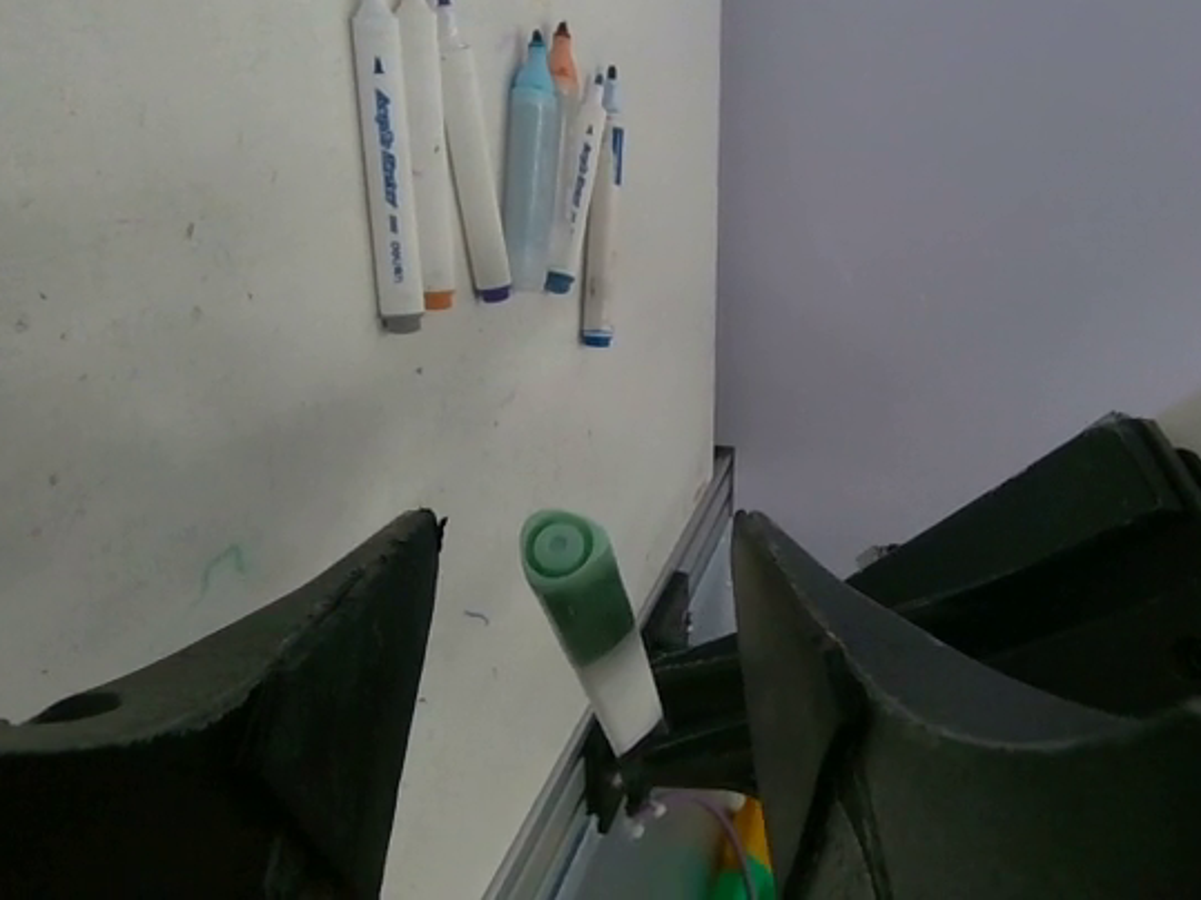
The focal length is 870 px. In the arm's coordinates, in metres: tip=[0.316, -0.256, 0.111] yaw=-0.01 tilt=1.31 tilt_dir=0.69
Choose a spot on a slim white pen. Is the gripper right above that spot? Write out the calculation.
Slim white pen: at (377, 30)
Spot straight below the gripper: (119, 458)
Error right in the picture ≈ 0.087 m
Error up in the picture ≈ 0.102 m
Picture right, in the arm's axes = (cos(yaw), sin(yaw)) = (cos(-0.01), sin(-0.01)) = (1.000, -0.010)
Picture up, in the arm's axes = (-sin(yaw), cos(yaw)) = (0.010, 1.000)
Move = error right * picture right + error up * picture up = 0.087 * (1.000, -0.010) + 0.102 * (0.010, 1.000) = (0.088, 0.101) m
Goal = tip + move = (0.316, -0.256) + (0.088, 0.101) = (0.404, -0.155) m
Distance to move = sqrt(0.088^2 + 0.101^2) = 0.134 m
Lined up (within 0.02 m)? 0.134 >= 0.02, so no
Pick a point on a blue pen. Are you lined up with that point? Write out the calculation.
Blue pen: at (600, 288)
Spot straight below the gripper: (119, 458)
Error right in the picture ≈ 0.274 m
Error up in the picture ≈ 0.016 m
Picture right, in the arm's axes = (cos(yaw), sin(yaw)) = (cos(-0.01), sin(-0.01)) = (1.000, -0.010)
Picture up, in the arm's axes = (-sin(yaw), cos(yaw)) = (0.010, 1.000)
Move = error right * picture right + error up * picture up = 0.274 * (1.000, -0.010) + 0.016 * (0.010, 1.000) = (0.274, 0.013) m
Goal = tip + move = (0.316, -0.256) + (0.274, 0.013) = (0.590, -0.243) m
Distance to move = sqrt(0.274^2 + 0.013^2) = 0.274 m
Lined up (within 0.02 m)? 0.274 >= 0.02, so no
